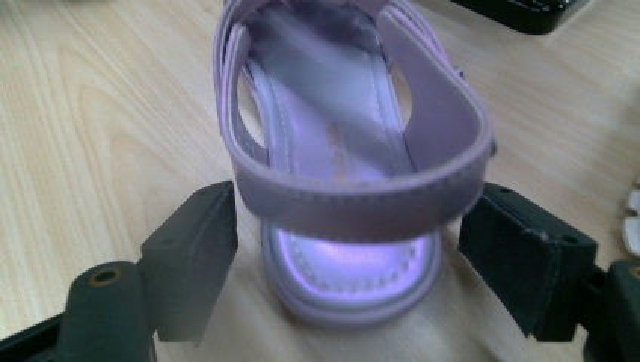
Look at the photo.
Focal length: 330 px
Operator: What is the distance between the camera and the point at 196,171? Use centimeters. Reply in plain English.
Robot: The point at 196,171 has a depth from the camera of 13.1 centimeters.
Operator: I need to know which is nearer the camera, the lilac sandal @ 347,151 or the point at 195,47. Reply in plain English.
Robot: Of the point at 195,47 and the lilac sandal @ 347,151, the one nearer the lens is the lilac sandal @ 347,151.
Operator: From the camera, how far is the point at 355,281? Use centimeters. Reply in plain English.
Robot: The point at 355,281 has a depth from the camera of 10.0 centimeters.
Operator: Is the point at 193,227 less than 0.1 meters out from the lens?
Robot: yes
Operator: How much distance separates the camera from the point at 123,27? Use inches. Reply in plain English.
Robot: The depth of the point at 123,27 is 7.4 inches.
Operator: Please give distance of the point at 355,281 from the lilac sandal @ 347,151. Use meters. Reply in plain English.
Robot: The estimated distance from the lilac sandal @ 347,151 to the point at 355,281 is 0.043 meters.
